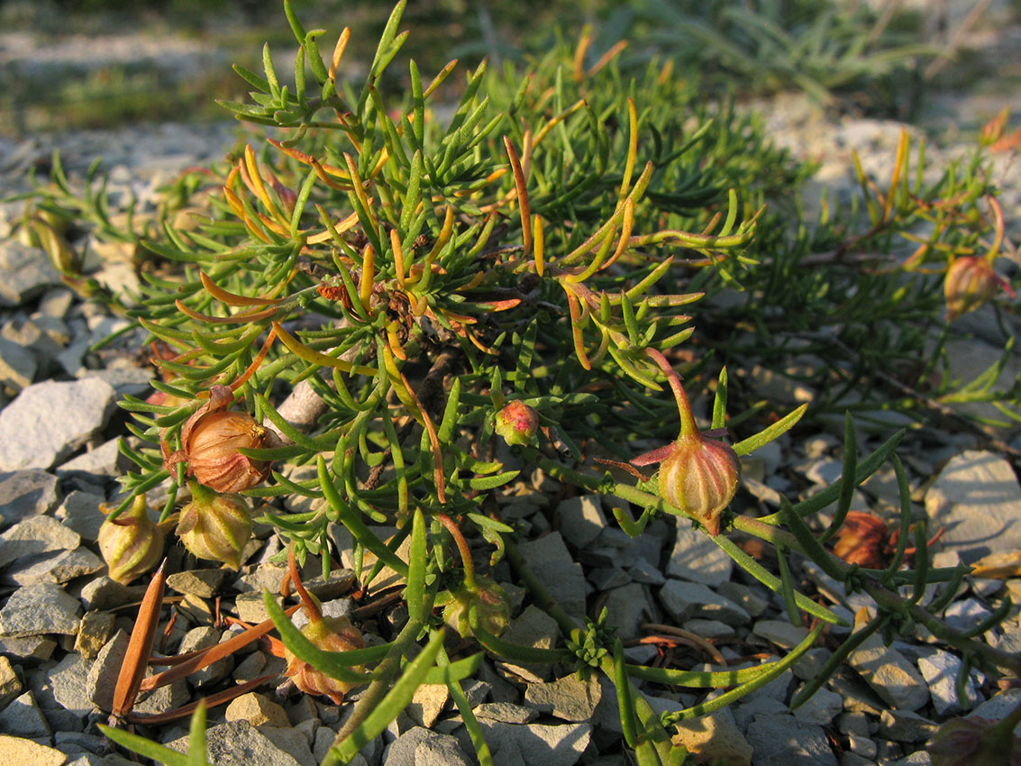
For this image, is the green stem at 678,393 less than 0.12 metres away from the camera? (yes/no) Yes.
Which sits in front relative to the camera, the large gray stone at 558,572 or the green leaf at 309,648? green leaf
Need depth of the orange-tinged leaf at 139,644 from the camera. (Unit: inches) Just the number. 3
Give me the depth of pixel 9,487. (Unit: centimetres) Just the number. 10
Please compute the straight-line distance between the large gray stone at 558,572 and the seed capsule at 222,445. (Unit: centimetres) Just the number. 4
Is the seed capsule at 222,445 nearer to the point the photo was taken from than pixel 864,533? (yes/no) Yes.
